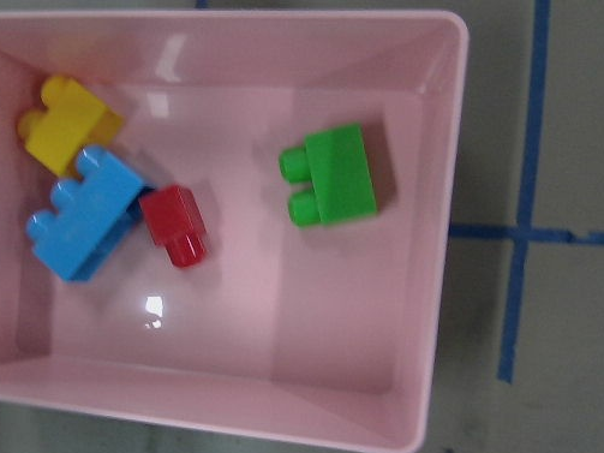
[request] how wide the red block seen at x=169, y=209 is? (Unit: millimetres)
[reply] 37
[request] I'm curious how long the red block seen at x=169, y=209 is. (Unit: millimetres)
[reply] 57
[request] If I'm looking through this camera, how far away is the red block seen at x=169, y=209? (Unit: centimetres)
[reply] 39.2
